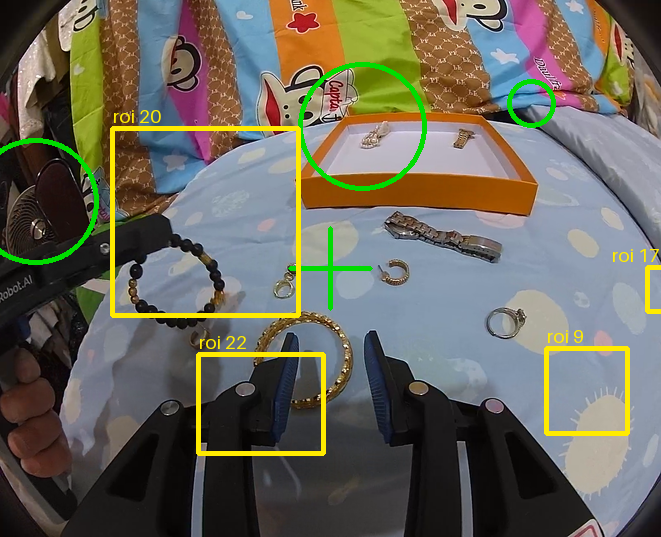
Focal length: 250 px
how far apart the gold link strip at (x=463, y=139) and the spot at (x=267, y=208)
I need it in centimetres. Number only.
26.4

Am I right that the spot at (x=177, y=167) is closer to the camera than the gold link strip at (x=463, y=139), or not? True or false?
false

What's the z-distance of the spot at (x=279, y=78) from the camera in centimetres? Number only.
38.9

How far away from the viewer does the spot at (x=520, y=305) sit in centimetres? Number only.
12.3

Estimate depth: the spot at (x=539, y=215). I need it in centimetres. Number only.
16.4

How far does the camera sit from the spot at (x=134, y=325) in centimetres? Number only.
19.3

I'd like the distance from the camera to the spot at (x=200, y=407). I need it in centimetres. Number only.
7.1

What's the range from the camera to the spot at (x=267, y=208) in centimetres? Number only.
25.5

